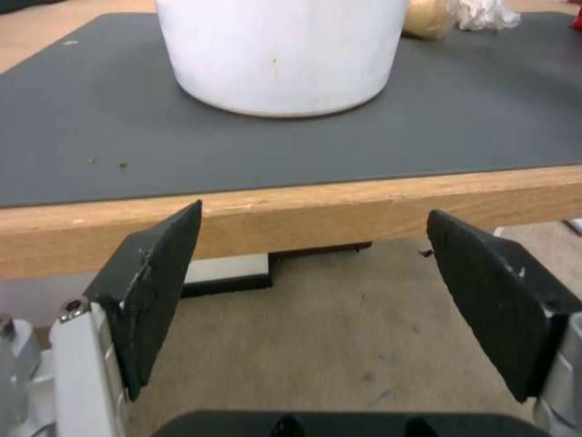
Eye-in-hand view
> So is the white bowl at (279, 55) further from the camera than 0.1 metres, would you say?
yes
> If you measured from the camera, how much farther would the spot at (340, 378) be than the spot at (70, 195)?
0.731 metres
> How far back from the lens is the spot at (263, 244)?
0.155 metres
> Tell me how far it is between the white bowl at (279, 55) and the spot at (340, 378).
0.836 metres
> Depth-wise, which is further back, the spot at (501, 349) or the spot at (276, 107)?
the spot at (276, 107)
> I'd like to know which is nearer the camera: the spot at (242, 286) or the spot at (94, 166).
the spot at (94, 166)
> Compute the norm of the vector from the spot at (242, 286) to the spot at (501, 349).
1.059 metres
